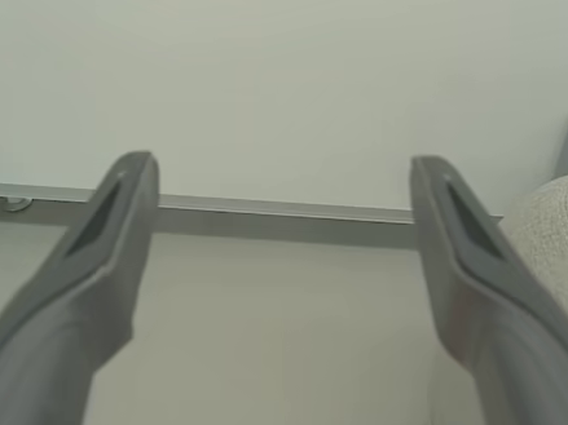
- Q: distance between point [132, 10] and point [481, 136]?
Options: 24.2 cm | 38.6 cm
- 38.6 cm
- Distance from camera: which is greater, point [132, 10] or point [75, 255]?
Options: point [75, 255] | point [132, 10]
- point [132, 10]
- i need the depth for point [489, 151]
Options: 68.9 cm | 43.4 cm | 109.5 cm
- 68.9 cm
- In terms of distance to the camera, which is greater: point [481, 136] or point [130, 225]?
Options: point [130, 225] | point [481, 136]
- point [481, 136]
